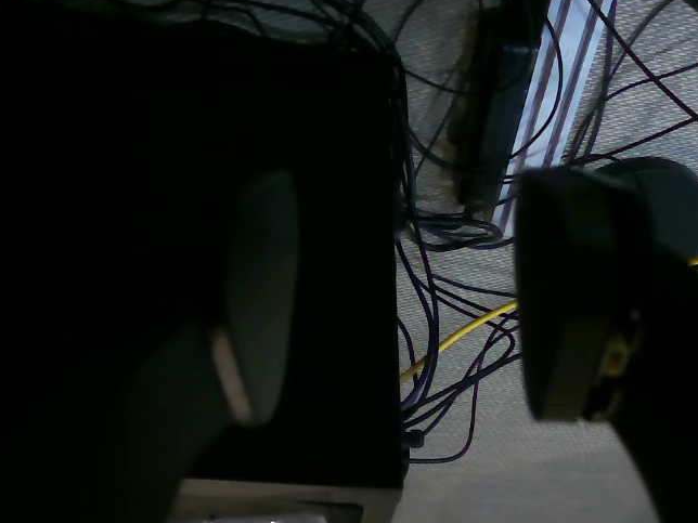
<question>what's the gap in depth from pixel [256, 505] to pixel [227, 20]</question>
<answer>My estimate is 12.3 in.</answer>
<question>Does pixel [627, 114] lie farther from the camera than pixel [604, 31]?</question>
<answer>Yes</answer>
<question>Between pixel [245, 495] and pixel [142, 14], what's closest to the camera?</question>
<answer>That would be pixel [245, 495].</answer>
